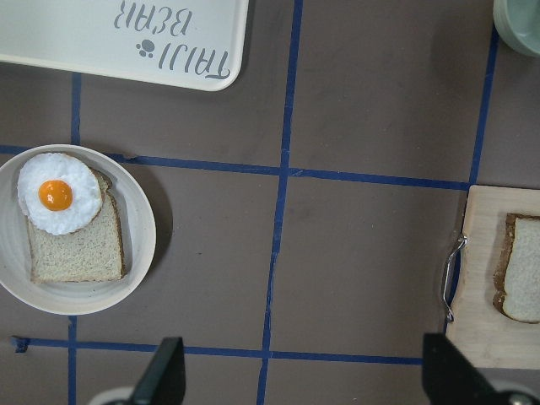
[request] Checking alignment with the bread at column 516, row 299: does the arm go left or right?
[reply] right
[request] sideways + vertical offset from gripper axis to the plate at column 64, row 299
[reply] left 26.3 cm, down 8.7 cm
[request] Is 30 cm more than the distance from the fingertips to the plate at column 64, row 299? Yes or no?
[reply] no
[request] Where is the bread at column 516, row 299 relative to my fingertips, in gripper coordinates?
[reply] right 29.6 cm, down 9.5 cm, forward 32.2 cm
